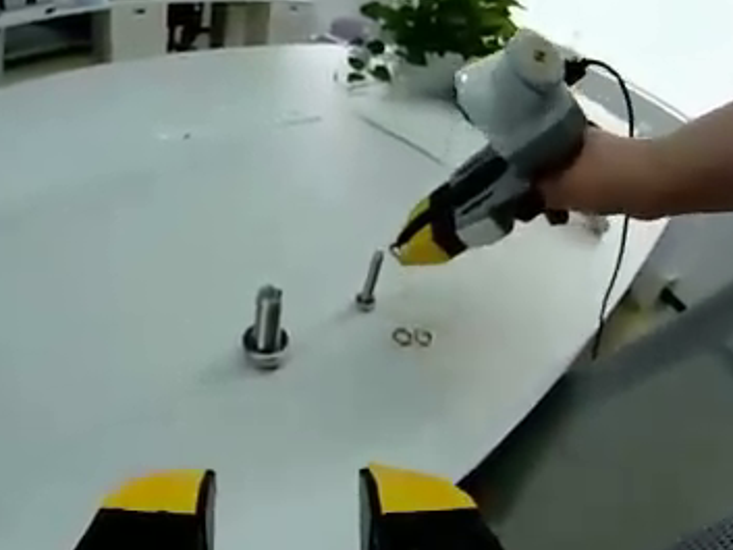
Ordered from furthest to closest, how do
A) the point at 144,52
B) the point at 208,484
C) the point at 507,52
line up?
1. the point at 144,52
2. the point at 507,52
3. the point at 208,484

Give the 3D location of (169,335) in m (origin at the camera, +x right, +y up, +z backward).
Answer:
(-0.159, -0.050, -0.330)

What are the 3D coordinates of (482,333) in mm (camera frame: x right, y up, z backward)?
(114, -55, -417)

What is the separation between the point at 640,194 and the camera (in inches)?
9.66

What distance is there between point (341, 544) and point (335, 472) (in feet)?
0.17

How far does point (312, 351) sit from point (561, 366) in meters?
0.25

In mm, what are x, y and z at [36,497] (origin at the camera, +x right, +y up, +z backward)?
(-204, -147, -197)

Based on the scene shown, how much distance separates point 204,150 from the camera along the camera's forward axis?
23.13 inches

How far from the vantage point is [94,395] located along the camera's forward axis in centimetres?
26.9

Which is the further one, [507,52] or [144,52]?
[144,52]

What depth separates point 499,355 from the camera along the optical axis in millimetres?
396

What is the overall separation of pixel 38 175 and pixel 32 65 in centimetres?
461.9

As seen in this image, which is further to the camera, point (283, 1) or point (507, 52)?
point (283, 1)

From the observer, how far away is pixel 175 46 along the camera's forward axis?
343.3cm

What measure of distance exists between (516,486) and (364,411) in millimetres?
134

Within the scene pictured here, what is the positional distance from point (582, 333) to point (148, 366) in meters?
0.44

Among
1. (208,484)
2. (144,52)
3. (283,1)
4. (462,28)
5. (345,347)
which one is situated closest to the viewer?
(208,484)

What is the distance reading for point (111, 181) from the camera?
48.5 centimetres

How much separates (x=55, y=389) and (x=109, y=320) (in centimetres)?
8.1

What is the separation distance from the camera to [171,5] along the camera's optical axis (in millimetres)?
3165

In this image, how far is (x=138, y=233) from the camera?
0.42 m

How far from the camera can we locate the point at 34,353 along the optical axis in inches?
10.84

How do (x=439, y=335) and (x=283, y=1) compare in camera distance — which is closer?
(x=439, y=335)
